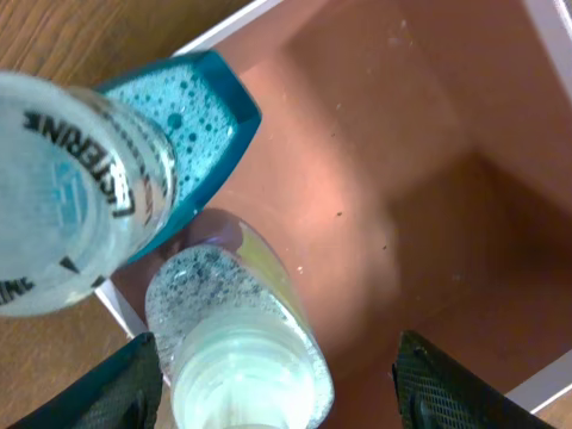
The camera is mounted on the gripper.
Point (243, 68) is more remote from the camera than point (397, 383) by 120 millimeters.
The camera is separated from point (523, 249) by 242 millimeters.
The straight-line distance between point (422, 181) and point (523, 249) is 79 millimeters.
Point (429, 227) has a depth from the camera of 238 millimeters.
Point (422, 181) is at a depth of 234 millimeters.
As the crow flies, point (429, 227) to point (243, 68) is 145 millimeters.
distance from point (279, 35) to point (522, 41) is roughly 118 millimeters
The depth of point (279, 35) exceeds that of point (522, 41) by 55 millimeters.
